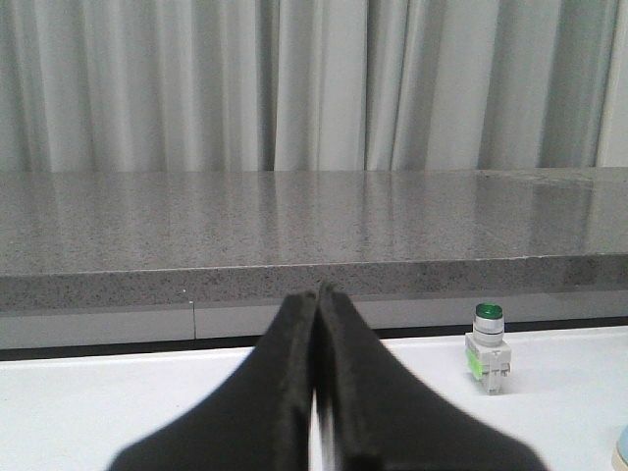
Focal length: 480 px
<question>The spot at pixel <45, 39> from the spot at pixel <598, 122>, distance?
A. 130 cm
B. 77 cm
C. 46 cm</question>
<answer>A. 130 cm</answer>
<question>Estimate the real-world distance between the spot at pixel <227, 294> and the spot at pixel <361, 350>.
A. 21 cm
B. 45 cm
C. 5 cm
D. 10 cm</question>
<answer>B. 45 cm</answer>
<question>depth from camera for the spot at pixel <396, 105>
A. 235 cm
B. 114 cm
C. 486 cm</question>
<answer>B. 114 cm</answer>
<question>How far is the spot at pixel <370, 287> from where the picture was taken?
A. 116 cm
B. 25 cm
C. 11 cm
D. 53 cm</question>
<answer>D. 53 cm</answer>
<question>What's the camera's distance to the spot at pixel <227, 294>?
A. 52 cm
B. 90 cm</question>
<answer>A. 52 cm</answer>
<question>How far does the spot at pixel <579, 141> lie from the point of view of this shot?
A. 123 cm
B. 62 cm</question>
<answer>A. 123 cm</answer>
<question>Need to know the nearer one: the spot at pixel <361, 350> or the spot at pixel <598, 122>.
A. the spot at pixel <598, 122>
B. the spot at pixel <361, 350></question>
<answer>B. the spot at pixel <361, 350></answer>
<question>Is the spot at pixel <45, 39> less than 200 cm away from where the picture was taken?
A. Yes
B. No</question>
<answer>A. Yes</answer>
